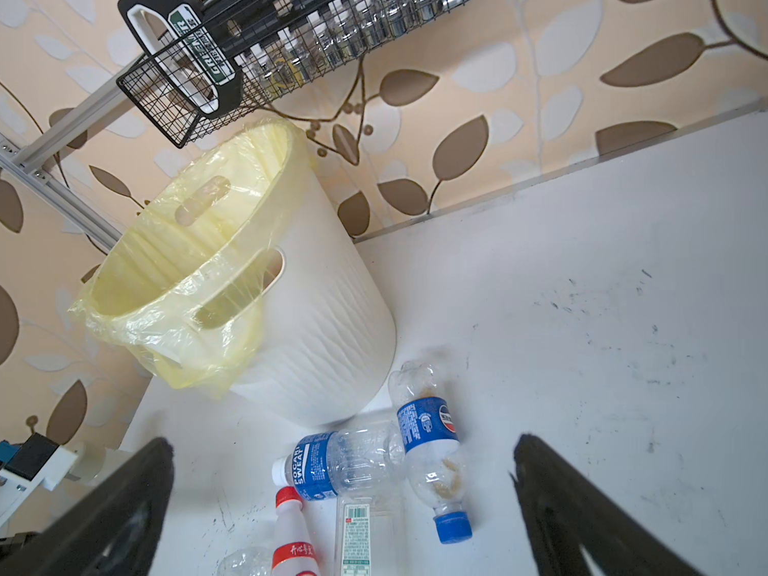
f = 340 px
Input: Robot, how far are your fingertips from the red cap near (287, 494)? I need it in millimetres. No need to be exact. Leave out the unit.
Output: 382
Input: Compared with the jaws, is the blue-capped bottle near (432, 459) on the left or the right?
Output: right
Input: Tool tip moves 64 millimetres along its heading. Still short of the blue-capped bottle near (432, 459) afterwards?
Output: Yes.
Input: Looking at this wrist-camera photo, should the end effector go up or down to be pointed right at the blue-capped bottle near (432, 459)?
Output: down
